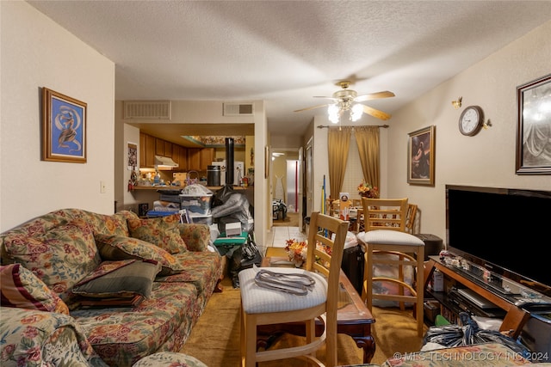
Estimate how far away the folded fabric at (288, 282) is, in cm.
131.5
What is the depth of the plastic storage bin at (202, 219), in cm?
384.6
